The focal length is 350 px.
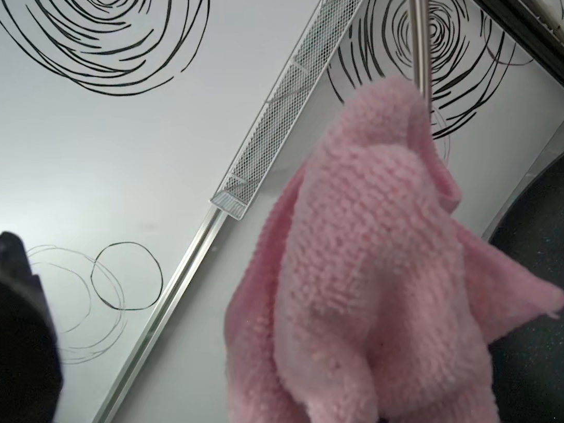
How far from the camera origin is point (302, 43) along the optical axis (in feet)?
1.705

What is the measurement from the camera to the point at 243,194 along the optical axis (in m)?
0.554

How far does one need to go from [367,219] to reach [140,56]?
0.606 metres

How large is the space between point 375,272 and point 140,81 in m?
0.605

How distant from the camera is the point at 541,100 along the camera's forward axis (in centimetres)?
53.7

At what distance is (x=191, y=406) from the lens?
0.708m

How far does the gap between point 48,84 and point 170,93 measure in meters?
0.174

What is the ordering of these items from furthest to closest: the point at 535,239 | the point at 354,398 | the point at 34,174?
the point at 34,174
the point at 535,239
the point at 354,398

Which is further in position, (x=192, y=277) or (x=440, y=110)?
(x=192, y=277)

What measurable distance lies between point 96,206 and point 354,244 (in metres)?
0.653

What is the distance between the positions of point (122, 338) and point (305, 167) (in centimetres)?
71.3

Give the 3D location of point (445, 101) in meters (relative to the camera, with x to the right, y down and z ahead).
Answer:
(0.277, -0.174, 0.556)

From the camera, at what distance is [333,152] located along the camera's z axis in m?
0.070

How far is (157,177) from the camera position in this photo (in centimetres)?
61.9

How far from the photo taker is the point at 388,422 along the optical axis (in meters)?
0.071

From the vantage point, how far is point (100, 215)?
0.642 metres

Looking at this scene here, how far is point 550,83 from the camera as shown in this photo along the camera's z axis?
530 millimetres

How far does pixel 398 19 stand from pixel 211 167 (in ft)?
1.226

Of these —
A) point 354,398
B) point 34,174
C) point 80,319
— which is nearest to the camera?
point 354,398

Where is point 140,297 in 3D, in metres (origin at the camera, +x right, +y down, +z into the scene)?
(-0.242, 0.144, 0.668)

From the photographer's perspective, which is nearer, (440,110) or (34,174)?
(440,110)

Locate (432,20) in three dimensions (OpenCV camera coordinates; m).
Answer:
(0.242, -0.285, 0.535)
